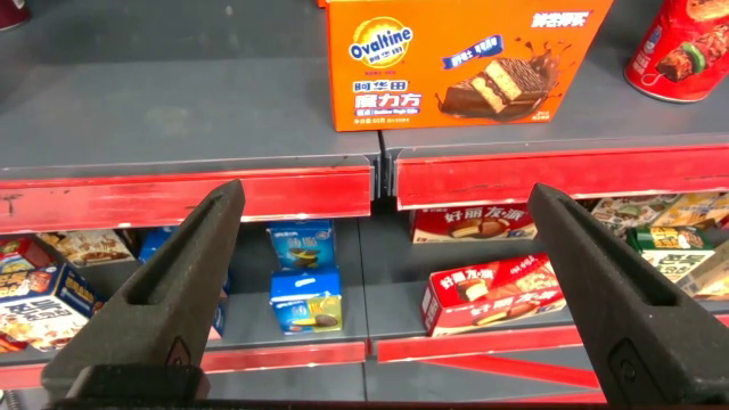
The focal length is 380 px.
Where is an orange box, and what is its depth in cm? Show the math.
Position in the image: (467, 63)
Opposite edges: (329, 66), (579, 66)
Span in pixels = 579 − 329 = 250 px
True span ≈ 17.5 cm
Distance = focal length × true span / span in pixels = 380 × 17.5 / 250 = 26.6 cm
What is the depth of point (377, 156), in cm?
30.4
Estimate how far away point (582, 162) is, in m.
0.293
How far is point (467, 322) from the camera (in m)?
0.540
